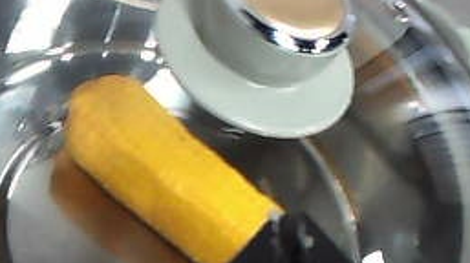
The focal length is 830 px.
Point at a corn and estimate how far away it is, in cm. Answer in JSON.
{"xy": [123, 137], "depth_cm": 31.9}
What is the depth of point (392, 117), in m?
0.36
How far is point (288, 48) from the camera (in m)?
0.25
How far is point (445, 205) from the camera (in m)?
0.33
